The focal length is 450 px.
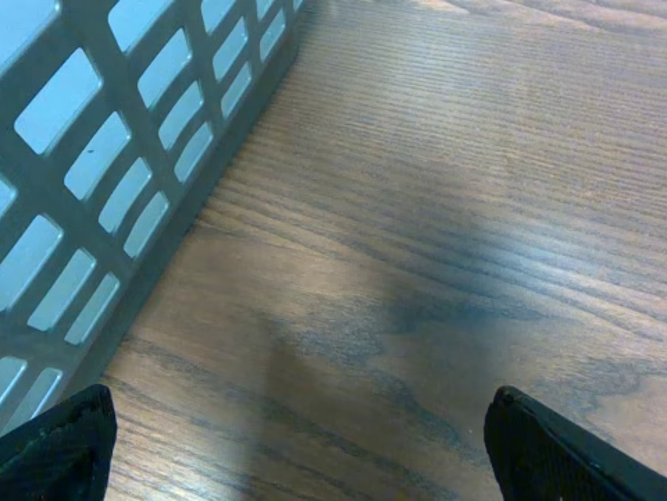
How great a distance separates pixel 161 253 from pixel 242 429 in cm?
8.6

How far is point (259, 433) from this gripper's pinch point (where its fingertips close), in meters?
0.094

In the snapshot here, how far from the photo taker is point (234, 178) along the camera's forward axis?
0.749 ft

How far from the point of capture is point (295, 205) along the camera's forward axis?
0.221m

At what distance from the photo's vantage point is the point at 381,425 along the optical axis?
17.9 cm

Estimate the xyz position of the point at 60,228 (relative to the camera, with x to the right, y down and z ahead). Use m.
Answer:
(-0.083, -0.007, 0.131)

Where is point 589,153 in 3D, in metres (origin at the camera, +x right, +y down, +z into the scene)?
(0.125, -0.047, 0.231)

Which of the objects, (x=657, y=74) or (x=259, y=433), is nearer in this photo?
(x=259, y=433)

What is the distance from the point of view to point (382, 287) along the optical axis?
20.3cm

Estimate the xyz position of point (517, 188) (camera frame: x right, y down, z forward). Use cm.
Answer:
(8.7, -3.0, 22.3)

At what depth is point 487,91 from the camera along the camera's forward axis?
0.819ft

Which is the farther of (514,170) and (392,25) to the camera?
(392,25)

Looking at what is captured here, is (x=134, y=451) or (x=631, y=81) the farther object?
(x=631, y=81)

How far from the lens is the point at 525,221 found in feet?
0.708

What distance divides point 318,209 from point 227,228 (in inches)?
1.79

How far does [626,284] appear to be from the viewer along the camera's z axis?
0.203 metres

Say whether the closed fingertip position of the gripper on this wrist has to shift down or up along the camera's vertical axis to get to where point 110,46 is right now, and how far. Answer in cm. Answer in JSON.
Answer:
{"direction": "up", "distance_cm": 9.1}

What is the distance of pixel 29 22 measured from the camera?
28.7 cm

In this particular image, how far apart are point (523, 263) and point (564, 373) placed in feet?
0.159

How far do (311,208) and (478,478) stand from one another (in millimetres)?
133

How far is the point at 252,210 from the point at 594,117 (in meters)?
0.180

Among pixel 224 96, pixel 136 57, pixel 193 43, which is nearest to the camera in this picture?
pixel 136 57

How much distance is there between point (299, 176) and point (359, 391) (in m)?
0.108

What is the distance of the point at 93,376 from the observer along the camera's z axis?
18.1 cm

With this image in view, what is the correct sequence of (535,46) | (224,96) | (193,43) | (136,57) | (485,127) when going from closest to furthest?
(136,57), (193,43), (224,96), (485,127), (535,46)

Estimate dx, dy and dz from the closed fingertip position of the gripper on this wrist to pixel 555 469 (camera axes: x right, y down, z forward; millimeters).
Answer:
(44, 1, -20)

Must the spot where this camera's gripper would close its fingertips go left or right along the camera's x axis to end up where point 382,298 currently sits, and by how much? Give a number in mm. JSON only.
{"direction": "right", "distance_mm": 30}
